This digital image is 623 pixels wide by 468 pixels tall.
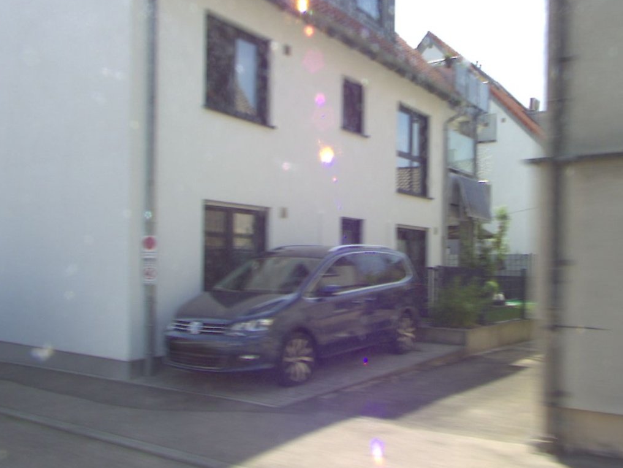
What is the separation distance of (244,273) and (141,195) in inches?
69.9

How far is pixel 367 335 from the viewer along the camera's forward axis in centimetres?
853

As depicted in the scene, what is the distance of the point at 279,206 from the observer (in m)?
10.5

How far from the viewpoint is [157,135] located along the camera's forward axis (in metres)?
8.24

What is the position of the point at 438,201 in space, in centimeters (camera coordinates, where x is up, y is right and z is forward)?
(82, 335, 1562)

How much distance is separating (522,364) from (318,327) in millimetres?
4339

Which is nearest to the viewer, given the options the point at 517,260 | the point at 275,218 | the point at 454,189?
the point at 275,218

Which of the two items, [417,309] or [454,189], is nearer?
[417,309]

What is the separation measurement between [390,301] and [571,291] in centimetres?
471

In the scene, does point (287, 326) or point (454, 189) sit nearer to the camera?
point (287, 326)

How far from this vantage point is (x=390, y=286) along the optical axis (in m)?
9.29

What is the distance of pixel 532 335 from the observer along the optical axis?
43.9ft

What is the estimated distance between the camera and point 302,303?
24.6ft

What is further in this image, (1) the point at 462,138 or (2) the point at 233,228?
(1) the point at 462,138

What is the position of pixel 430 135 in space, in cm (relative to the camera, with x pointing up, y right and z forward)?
(243, 308, 1539)

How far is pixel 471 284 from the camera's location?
451 inches

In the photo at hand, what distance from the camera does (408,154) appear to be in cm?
1464

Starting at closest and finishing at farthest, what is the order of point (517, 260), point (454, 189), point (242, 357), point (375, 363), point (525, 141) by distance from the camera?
point (242, 357) → point (375, 363) → point (454, 189) → point (517, 260) → point (525, 141)

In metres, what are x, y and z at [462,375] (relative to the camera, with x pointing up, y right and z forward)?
(-2.01, 2.25, 8.74)

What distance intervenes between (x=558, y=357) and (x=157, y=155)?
579 centimetres

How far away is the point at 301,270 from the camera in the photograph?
31.1 feet

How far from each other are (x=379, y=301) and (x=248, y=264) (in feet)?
6.65

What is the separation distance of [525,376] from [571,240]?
4764 mm
